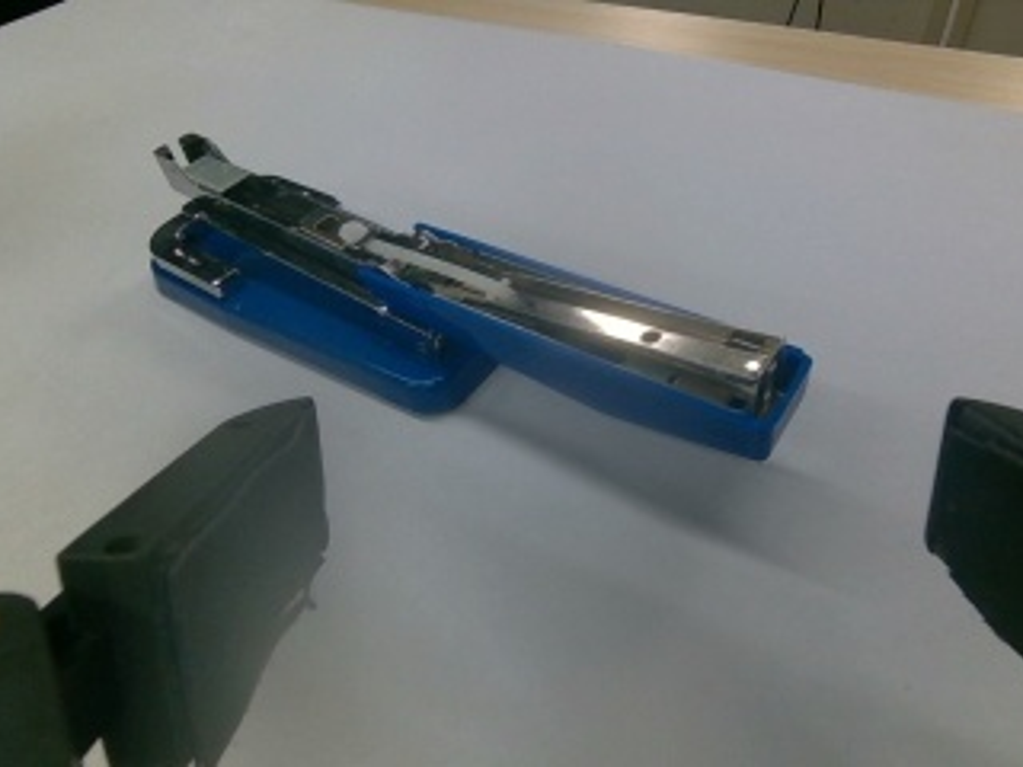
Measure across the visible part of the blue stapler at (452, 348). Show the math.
True span ≈ 4.5 cm
Edges: (431, 411), (488, 248)
Apparent span = sqrt((488 - 431)^2 + (411 - 248)^2) = 173 px
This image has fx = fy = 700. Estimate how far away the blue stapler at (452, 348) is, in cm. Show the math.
Distance from the camera = focal length * true span / apparent span = 700 * 4.5 / 173 = 18.2 cm
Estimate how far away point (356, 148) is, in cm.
29.3
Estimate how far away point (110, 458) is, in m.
0.188
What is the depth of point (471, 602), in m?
0.151
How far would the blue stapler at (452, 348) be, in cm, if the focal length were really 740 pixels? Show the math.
Distance from the camera = focal length * true span / apparent span = 740 * 4.5 / 173 = 19.2 cm
